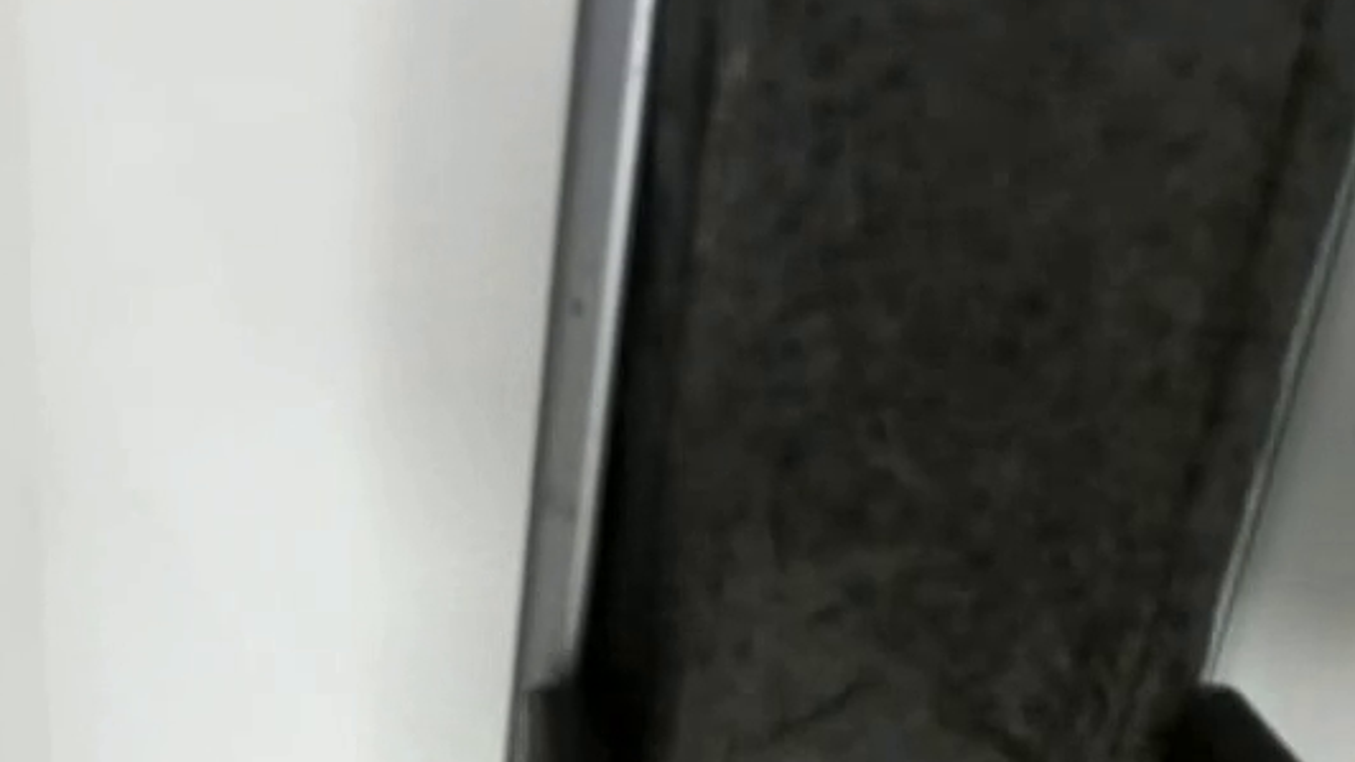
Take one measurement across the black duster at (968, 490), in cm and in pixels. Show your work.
True size ≈ 5.0 cm
Edge pixels: (621, 446), (1235, 524)
Size in pixels = √((1235 − 621)² + (524 − 446)²) = 619 px
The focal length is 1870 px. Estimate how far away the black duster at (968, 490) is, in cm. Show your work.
Distance = focal length × true size ÷ size in pixels = 1870 × 5.0 ÷ 619 = 15.1 cm
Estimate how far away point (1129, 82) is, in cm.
13.4
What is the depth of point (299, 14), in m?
0.307
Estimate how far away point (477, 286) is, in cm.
28.3
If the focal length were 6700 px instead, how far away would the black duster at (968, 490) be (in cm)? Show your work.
Distance = focal length × true size ÷ size in pixels = 6700 × 5.0 ÷ 619 = 54.1 cm
